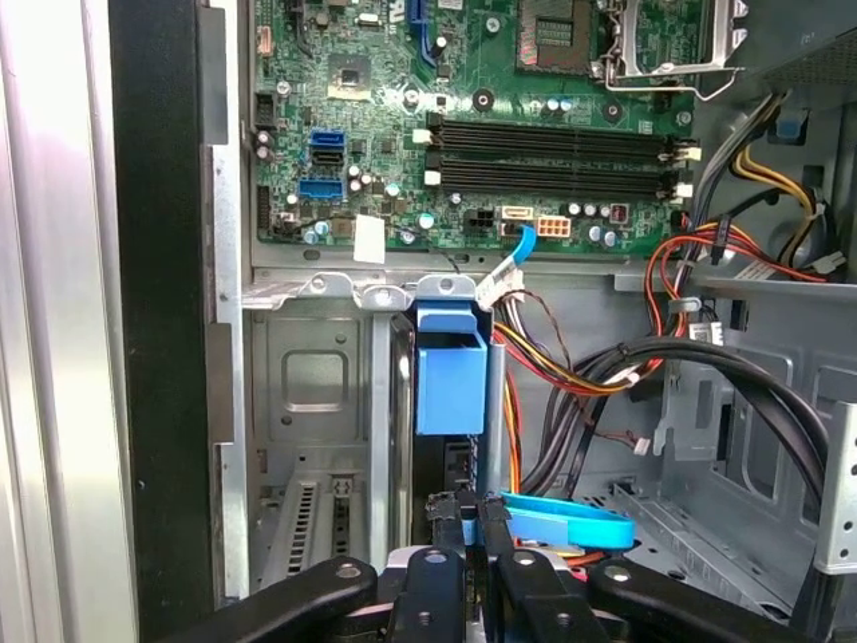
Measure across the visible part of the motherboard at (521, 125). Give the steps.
Actual size ≈ 24.7 cm
Edge pixels: (252, 120), (690, 129)
Apparent size = √((690 − 252)² + (129 − 120)²) = 438 px
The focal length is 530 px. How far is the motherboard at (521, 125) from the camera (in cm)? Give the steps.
Distance from the camera = focal length × actual size ÷ apparent size = 530 × 24.7 ÷ 438 = 29.9 cm
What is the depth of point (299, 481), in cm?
30.4
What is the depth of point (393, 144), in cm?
28.6
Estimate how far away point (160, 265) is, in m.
0.128
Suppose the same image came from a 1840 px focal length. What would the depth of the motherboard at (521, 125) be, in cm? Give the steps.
Distance from the camera = focal length × actual size ÷ apparent size = 1840 × 24.7 ÷ 438 = 103.8 cm
